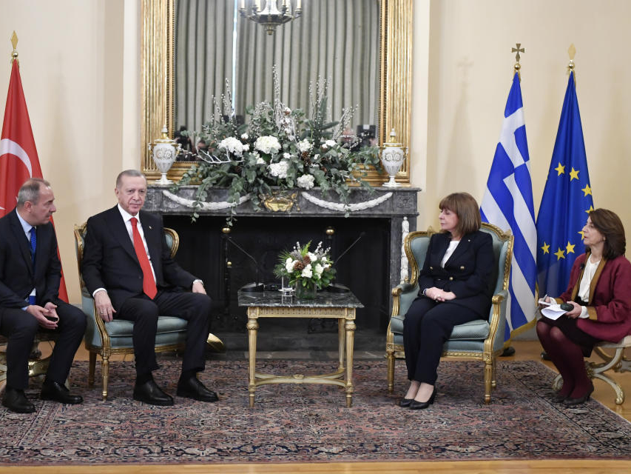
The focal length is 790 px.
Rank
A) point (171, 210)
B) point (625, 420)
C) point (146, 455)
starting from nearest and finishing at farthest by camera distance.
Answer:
point (146, 455) → point (625, 420) → point (171, 210)

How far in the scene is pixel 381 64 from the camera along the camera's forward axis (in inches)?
265

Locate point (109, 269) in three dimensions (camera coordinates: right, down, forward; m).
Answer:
(-1.31, 0.21, 5.04)

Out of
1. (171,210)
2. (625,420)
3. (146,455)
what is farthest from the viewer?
(171,210)

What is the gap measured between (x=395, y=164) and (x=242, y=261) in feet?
5.01

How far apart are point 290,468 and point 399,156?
3342 millimetres

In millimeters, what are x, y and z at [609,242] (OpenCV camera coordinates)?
(1840, 35, 4989)

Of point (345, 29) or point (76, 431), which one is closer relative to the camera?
point (76, 431)

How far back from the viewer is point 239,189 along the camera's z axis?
6.11 metres

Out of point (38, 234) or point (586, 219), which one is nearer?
point (38, 234)

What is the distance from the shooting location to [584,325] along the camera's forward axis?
4902 millimetres

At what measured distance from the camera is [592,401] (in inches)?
197

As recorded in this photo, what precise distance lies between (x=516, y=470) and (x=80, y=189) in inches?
176

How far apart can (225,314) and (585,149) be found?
342 centimetres

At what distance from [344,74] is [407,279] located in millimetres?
2096

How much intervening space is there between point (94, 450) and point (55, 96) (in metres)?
3.77

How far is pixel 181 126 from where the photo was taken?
6.60 metres

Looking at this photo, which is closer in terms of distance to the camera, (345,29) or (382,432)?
(382,432)

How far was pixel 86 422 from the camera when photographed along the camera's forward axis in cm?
435

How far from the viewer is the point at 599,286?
16.4 ft

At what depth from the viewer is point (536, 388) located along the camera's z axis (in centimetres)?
529

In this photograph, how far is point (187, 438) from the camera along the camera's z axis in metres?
4.10

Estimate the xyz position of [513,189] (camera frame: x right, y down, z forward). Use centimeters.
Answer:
(160, -39, 643)
